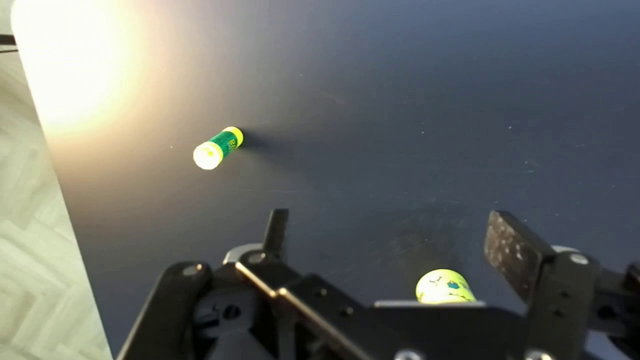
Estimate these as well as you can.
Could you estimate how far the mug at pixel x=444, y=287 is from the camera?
0.559 metres.
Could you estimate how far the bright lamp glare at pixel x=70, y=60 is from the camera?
0.528 metres.
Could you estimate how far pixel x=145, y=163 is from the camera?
0.574 metres.
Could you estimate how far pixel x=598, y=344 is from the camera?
0.633 metres.
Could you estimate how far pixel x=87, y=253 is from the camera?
0.635 metres.
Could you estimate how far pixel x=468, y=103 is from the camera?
0.517 metres.
